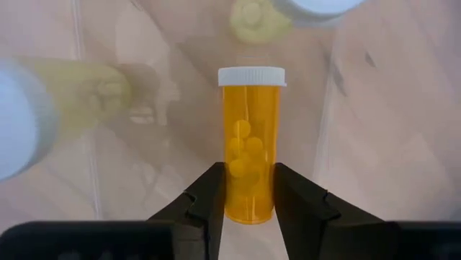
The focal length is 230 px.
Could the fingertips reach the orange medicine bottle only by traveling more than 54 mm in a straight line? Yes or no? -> No
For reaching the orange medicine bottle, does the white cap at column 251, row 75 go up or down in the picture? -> down
